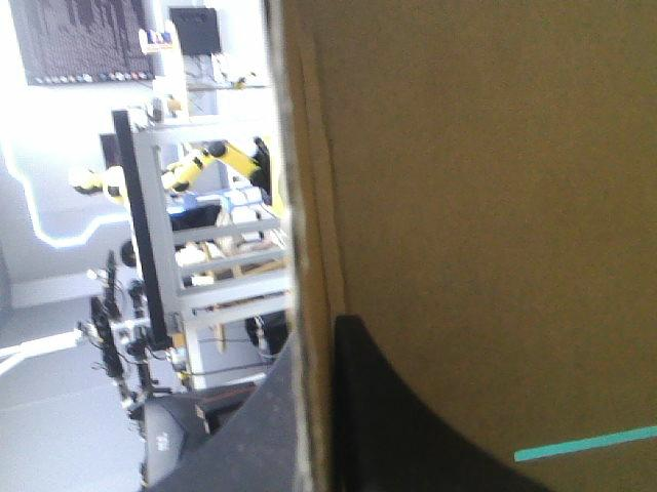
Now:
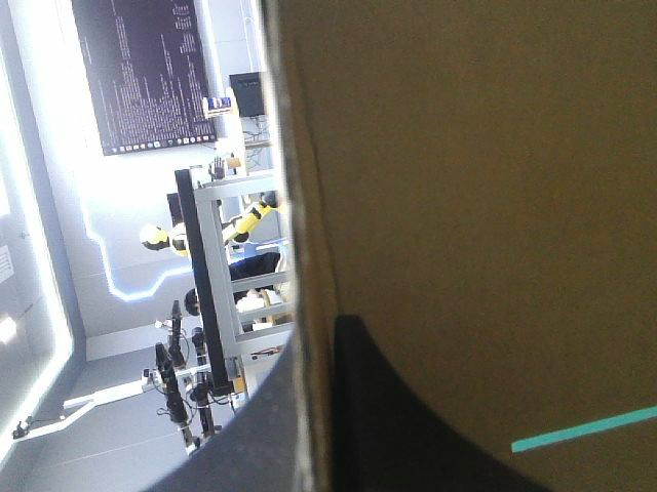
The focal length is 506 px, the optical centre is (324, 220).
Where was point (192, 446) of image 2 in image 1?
[128, 401]
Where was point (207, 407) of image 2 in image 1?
[146, 362]
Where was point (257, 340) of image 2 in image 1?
[198, 296]
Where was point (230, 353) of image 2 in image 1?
[170, 308]
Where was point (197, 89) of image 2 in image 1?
[132, 19]
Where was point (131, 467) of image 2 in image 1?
[62, 416]
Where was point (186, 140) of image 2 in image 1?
[120, 77]
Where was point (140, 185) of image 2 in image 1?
[68, 123]
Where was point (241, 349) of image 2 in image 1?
[182, 304]
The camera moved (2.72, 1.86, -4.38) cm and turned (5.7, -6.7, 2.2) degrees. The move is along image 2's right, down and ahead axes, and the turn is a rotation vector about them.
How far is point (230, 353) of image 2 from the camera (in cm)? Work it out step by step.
Match in image 1: (170, 308)
Lens distortion: small
Without the rotation = (170, 308) rotated by (-5.7, 6.7, -2.2) degrees = (234, 362)
Disparity in y = 362 - 353 = 9 px, too small to triangulate
Estimated depth ~ 180.2 cm
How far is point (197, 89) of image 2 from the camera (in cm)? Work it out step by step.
Match in image 1: (132, 19)
Lens distortion: small
Without the rotation = (132, 19) rotated by (-5.7, 6.7, -2.2) degrees = (196, 87)
Disparity in y = 87 - 89 = -2 px, too small to triangulate
Estimated depth ~ 405.6 cm
